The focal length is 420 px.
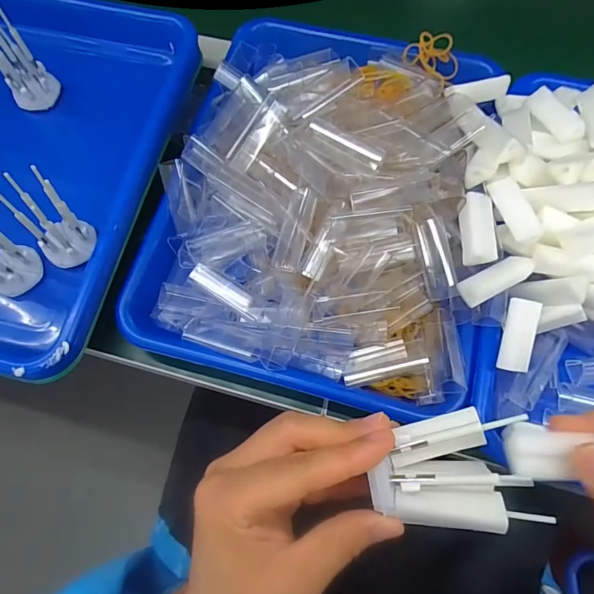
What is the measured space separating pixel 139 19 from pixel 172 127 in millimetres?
109

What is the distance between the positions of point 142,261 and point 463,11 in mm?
839

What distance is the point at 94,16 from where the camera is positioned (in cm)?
36.5

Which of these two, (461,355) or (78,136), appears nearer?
(461,355)

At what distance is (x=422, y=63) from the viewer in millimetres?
379

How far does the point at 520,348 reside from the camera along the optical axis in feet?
0.886

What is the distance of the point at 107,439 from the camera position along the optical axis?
1282 millimetres

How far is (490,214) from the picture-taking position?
277mm

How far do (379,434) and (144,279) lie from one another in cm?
20.5

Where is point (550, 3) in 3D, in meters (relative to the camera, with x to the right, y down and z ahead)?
(0.447, -0.519, 0.785)

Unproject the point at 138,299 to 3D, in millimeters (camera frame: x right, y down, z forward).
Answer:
(-116, 2, 298)

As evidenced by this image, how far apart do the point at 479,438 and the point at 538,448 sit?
1.03 inches

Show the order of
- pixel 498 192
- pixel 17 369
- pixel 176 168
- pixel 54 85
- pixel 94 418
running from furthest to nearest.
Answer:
pixel 94 418 → pixel 54 85 → pixel 176 168 → pixel 498 192 → pixel 17 369

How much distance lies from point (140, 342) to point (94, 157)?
0.759 ft

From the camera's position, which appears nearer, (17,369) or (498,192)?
(17,369)

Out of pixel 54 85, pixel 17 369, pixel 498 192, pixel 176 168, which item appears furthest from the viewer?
pixel 54 85

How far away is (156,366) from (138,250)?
0.089 meters

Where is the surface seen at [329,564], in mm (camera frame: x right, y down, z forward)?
(14, 118, 180)

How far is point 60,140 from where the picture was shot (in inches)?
15.15

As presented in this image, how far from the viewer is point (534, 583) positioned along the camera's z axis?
1.130ft

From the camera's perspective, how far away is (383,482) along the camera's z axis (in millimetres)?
183

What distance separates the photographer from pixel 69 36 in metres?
0.363

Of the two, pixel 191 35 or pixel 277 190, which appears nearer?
pixel 277 190
